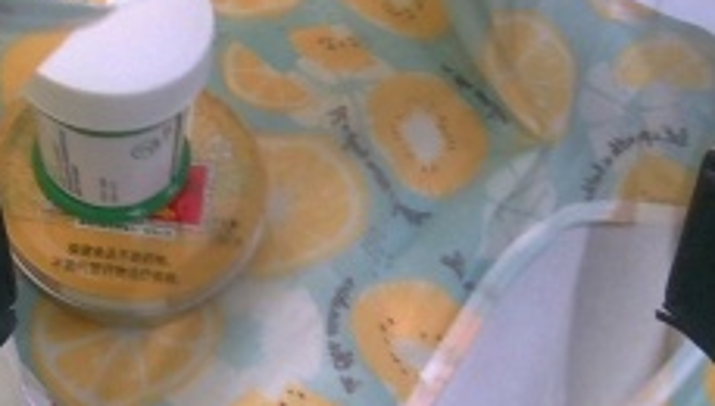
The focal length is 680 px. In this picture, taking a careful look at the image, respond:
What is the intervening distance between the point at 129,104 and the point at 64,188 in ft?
0.138

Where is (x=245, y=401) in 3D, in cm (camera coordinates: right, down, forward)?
(-2.8, 4.9, 16.3)

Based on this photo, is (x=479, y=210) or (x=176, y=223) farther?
(x=479, y=210)

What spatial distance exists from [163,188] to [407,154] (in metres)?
0.089

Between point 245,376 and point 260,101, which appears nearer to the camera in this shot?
point 245,376

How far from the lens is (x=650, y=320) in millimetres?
225

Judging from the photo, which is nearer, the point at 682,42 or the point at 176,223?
the point at 176,223

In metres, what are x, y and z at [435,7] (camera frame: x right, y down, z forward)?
(0.029, -0.073, 0.263)

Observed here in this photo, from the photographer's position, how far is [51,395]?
0.160 meters

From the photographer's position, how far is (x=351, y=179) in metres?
0.214

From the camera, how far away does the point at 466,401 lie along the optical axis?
7.62 inches

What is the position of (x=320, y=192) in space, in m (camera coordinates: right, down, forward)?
(-0.012, -0.003, 0.208)

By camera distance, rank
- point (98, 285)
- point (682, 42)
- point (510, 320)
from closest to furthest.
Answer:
point (98, 285) < point (510, 320) < point (682, 42)

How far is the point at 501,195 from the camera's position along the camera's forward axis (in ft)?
0.717

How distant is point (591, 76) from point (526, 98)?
0.026m

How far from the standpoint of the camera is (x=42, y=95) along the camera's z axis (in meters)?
0.126

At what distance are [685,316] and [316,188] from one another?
13.5 cm

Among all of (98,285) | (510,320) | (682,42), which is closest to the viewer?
(98,285)

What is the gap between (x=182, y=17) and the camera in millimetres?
137

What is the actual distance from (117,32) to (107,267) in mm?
58

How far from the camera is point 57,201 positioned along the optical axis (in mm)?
160

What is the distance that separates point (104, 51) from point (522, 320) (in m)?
0.145

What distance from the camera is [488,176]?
0.224m
